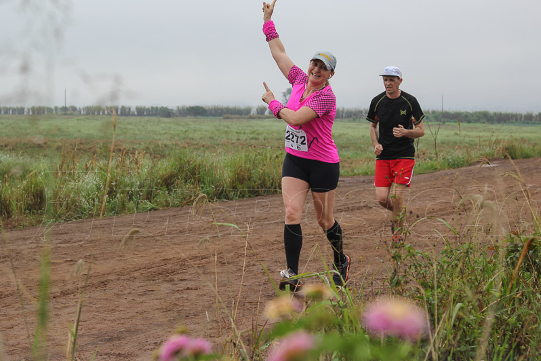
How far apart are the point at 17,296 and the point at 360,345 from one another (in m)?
4.30

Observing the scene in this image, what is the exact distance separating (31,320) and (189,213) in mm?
4224

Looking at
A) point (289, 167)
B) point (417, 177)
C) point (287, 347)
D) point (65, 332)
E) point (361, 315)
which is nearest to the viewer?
point (287, 347)

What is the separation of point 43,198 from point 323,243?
4756 mm

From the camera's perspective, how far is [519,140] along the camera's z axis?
75.1ft

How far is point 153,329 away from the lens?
3.99 m

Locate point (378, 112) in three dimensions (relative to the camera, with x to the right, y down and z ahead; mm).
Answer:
(1300, -811, 6482)

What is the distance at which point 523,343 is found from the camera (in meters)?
2.76

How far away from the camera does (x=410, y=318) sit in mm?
1135

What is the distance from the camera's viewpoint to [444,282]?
3.10m

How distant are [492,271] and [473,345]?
0.94 metres

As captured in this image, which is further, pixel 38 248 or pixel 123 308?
pixel 38 248

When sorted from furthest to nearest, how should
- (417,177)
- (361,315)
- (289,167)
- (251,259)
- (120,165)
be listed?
1. (417,177)
2. (120,165)
3. (251,259)
4. (289,167)
5. (361,315)

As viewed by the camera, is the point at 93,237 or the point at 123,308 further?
the point at 93,237

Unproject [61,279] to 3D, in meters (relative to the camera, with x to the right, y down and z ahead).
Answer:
(-2.03, 0.96, 5.33)

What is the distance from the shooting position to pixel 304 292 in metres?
2.06

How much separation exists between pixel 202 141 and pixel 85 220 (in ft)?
95.2

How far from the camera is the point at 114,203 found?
9.18 metres

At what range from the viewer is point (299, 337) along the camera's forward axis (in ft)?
3.75

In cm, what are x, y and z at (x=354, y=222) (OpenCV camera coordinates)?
(128, 63, 816)

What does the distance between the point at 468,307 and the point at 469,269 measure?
0.57 metres

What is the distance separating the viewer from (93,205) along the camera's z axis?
28.9ft

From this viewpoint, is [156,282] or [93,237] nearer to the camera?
[156,282]
